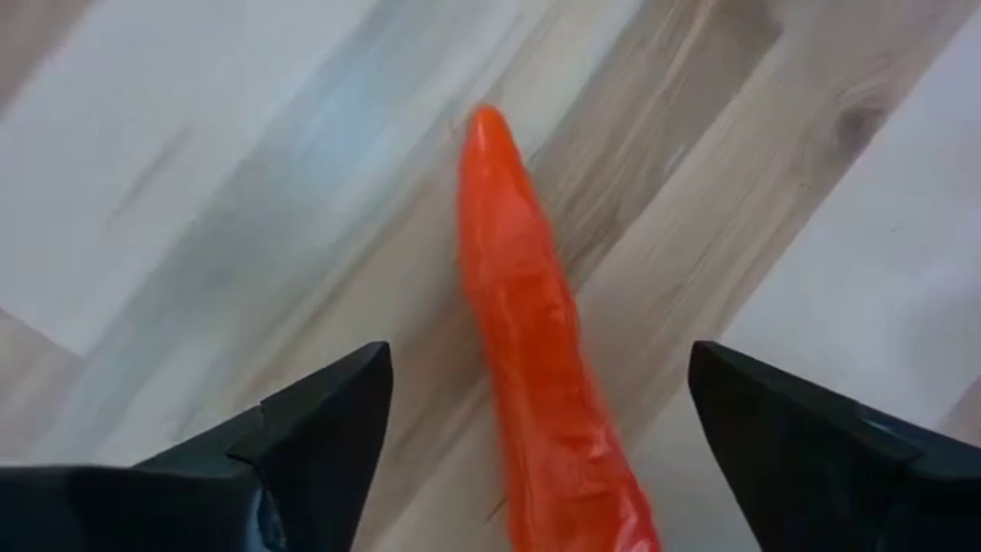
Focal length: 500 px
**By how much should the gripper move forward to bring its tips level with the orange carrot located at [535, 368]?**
0.009 m

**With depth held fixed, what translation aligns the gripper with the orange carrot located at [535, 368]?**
0.000 m to the left, 0.005 m down

